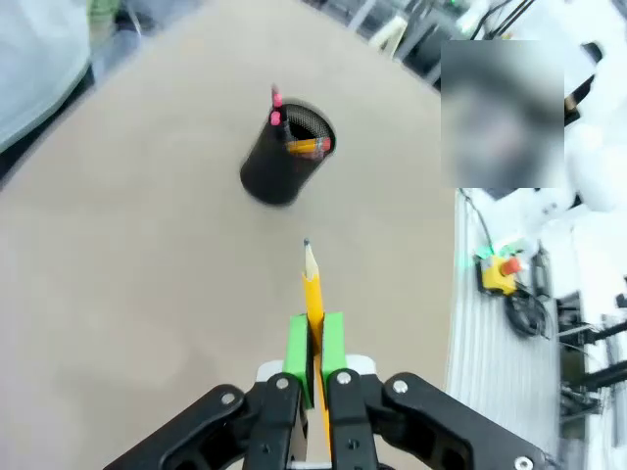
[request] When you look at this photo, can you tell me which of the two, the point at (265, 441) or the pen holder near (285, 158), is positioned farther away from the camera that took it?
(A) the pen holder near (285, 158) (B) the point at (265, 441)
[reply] A
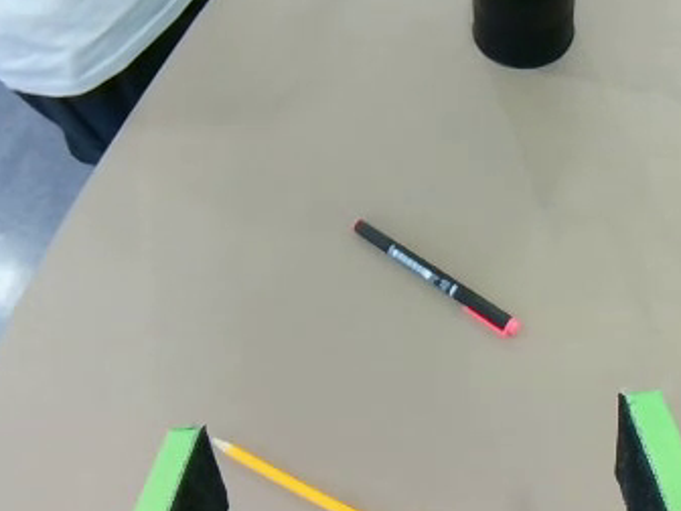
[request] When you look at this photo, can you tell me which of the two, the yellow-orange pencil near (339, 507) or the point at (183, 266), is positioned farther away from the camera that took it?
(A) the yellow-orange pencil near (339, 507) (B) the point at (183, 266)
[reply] B
